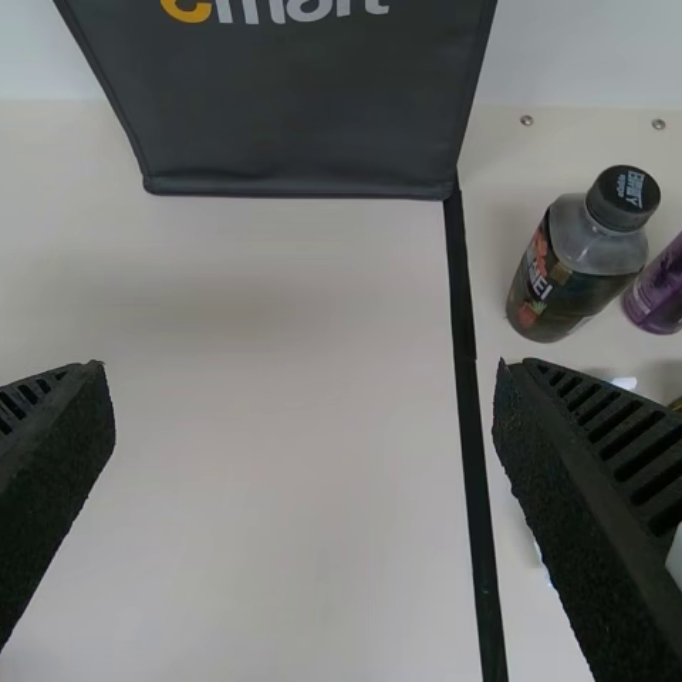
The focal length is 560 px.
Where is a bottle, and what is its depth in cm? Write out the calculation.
Location: (587, 252)
Edges: (538, 230), (632, 279)
Apparent size = sqrt((632 - 538)^2 + (279 - 230)^2) = 106 px
Actual size: about 7.3 cm
Distance = focal length * actual size / apparent size = 560 * 7.3 / 106 = 38.6 cm
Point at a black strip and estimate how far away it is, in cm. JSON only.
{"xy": [458, 256], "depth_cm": 52.1}
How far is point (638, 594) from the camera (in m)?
0.062
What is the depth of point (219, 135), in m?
0.481
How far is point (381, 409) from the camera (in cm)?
45.6
